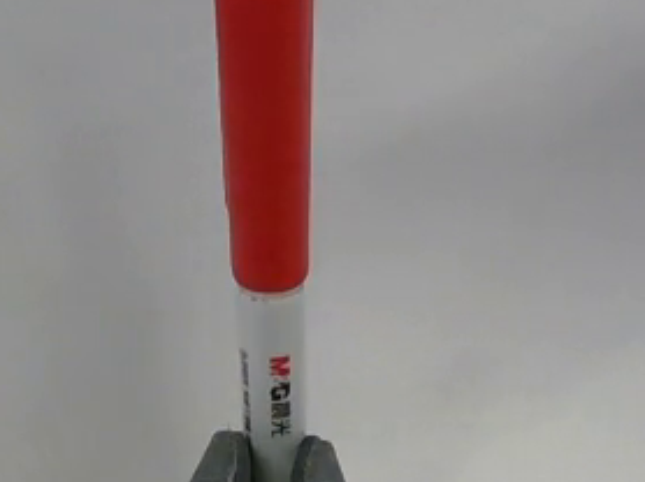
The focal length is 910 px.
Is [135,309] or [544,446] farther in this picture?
[544,446]

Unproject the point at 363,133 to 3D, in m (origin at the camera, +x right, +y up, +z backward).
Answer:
(0.014, 0.037, -0.328)

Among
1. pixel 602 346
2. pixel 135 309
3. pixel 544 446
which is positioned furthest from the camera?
pixel 602 346

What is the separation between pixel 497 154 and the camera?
13.63 inches

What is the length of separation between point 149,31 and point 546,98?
6.14 inches

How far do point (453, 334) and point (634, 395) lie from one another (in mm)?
75

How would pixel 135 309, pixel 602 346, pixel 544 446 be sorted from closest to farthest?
1. pixel 135 309
2. pixel 544 446
3. pixel 602 346

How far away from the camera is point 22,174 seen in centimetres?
27.6

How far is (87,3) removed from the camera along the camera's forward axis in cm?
30.8

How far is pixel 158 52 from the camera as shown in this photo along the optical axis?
31.0cm

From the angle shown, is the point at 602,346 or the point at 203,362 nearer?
the point at 203,362

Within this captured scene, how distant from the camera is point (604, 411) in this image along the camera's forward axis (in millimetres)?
318

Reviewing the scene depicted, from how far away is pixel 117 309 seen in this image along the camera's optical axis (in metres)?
0.27

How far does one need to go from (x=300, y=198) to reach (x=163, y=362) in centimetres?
15.4

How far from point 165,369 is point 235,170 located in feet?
0.51

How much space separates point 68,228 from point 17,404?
2.21 inches

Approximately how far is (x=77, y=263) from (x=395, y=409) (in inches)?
4.28

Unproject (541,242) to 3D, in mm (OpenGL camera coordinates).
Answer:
(81, -1, -337)

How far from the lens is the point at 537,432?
0.997ft

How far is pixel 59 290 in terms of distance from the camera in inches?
10.45

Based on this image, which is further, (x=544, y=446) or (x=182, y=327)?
(x=544, y=446)

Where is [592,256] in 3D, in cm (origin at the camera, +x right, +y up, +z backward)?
(10.2, -0.6, -34.3)

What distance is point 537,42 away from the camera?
1.236 ft
